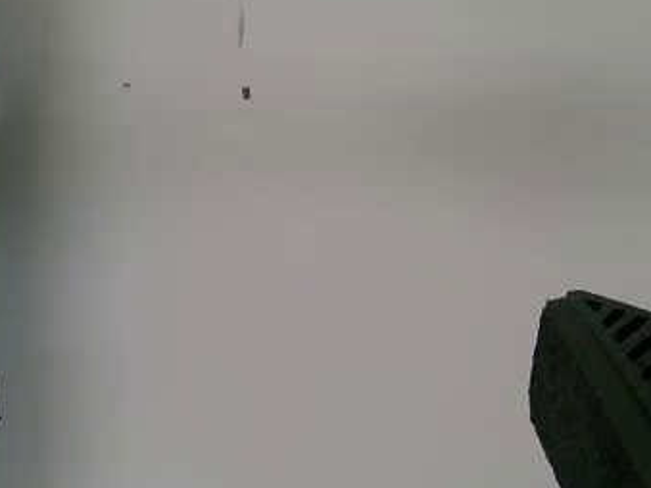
If I'm looking through this camera, how far away is pixel [177, 143]? Answer in a sentence. The estimated depth of pixel [177, 143] from the camera is 352 mm.
the depth at pixel [538, 123]? Tell me briefly. The camera depth at pixel [538, 123] is 367 mm.
How far is pixel [385, 237] from where the picture was taken? Tell me briefly. Pixel [385, 237] appears at a camera distance of 347 mm.
From the camera, how far is pixel [110, 268]? Answer in a sentence. The distance from the camera to pixel [110, 268] comes out to 335 mm.
